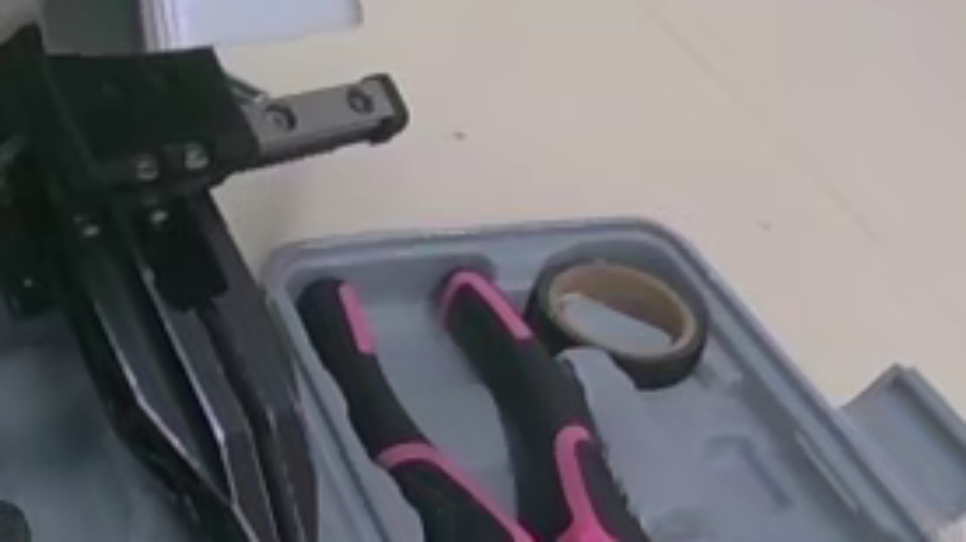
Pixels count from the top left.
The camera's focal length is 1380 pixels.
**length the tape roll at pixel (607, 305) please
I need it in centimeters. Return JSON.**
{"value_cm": 4.3}

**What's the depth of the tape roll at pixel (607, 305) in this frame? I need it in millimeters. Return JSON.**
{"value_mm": 349}

